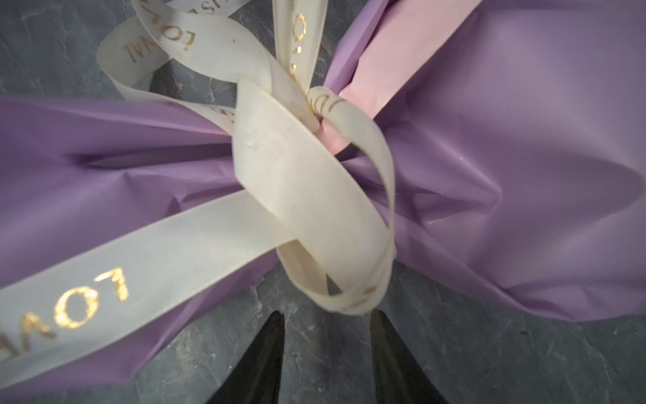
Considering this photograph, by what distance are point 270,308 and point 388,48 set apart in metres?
0.136

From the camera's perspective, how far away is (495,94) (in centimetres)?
9.7

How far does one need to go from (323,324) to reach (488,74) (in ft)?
0.469

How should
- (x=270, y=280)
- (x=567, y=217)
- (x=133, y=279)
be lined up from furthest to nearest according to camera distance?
(x=270, y=280), (x=567, y=217), (x=133, y=279)

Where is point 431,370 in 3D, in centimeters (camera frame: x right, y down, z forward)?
(6.3, 9.9, 13.6)

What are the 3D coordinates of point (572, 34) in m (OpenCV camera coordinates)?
(0.092, -0.057, 0.085)

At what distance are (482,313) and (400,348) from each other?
0.374ft

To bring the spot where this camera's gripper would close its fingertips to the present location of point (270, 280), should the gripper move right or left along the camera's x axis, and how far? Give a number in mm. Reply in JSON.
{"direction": "left", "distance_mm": 32}

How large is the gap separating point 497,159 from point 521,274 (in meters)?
0.046

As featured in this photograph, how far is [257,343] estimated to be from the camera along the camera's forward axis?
73 mm

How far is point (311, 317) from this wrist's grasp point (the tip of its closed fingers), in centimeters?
4.2

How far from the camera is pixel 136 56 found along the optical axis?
12.9cm

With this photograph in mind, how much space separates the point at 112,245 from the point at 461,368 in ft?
0.601

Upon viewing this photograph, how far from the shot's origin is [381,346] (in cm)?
7.4

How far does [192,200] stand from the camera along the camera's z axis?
8.3cm

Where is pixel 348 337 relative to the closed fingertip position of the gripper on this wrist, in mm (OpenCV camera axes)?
(14, 28, 39)

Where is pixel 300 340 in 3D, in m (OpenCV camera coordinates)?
(-0.015, 0.078, 0.129)

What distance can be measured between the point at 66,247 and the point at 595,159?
6.49 inches

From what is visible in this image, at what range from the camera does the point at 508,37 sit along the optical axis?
0.298 ft

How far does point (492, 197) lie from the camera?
0.338 feet

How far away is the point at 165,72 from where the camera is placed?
0.147 m

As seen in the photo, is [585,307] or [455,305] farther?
[455,305]

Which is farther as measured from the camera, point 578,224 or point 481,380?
point 481,380

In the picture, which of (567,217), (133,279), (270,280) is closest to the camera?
(133,279)

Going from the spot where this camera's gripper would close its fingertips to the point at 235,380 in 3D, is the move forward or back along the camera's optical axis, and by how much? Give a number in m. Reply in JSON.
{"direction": "back", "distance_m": 0.034}

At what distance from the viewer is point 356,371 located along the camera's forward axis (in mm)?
130

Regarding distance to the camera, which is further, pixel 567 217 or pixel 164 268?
pixel 567 217
